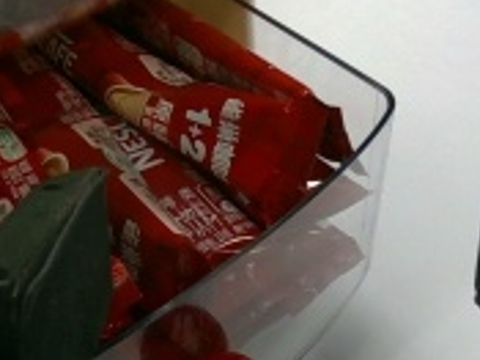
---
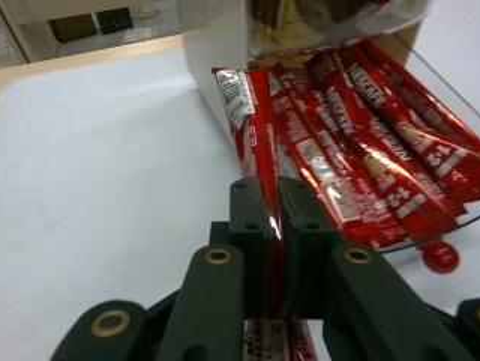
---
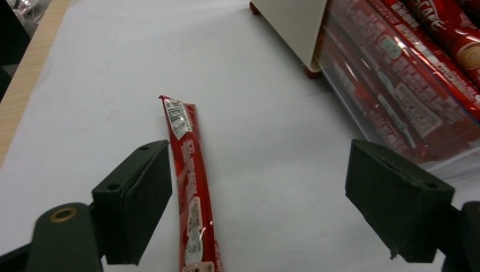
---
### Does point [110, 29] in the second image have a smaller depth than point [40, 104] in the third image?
No.

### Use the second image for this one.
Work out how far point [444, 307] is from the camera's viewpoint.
Approx. 18 centimetres.

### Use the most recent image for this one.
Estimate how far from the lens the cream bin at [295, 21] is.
Approx. 18 centimetres.

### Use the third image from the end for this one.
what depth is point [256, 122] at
Approx. 13 centimetres.

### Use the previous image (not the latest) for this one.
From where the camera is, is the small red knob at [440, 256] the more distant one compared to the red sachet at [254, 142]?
Yes.

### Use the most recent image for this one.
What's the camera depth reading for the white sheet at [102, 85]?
Approx. 20 centimetres.

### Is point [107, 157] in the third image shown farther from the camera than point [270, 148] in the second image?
Yes.

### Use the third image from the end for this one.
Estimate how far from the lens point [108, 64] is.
Approx. 15 centimetres.

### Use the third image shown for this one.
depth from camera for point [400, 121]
Approx. 12 centimetres.

